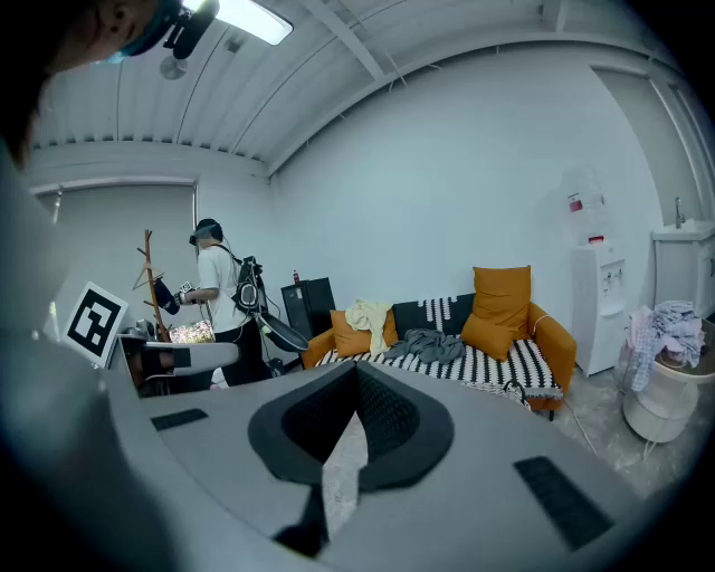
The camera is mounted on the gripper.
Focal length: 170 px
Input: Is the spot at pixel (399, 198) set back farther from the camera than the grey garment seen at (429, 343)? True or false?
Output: true
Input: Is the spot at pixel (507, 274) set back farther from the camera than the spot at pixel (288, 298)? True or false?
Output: false
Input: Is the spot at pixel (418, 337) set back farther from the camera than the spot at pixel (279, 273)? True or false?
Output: false
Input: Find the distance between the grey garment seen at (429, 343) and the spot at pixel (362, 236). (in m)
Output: 1.06
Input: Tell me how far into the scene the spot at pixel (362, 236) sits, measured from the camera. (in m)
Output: 1.54
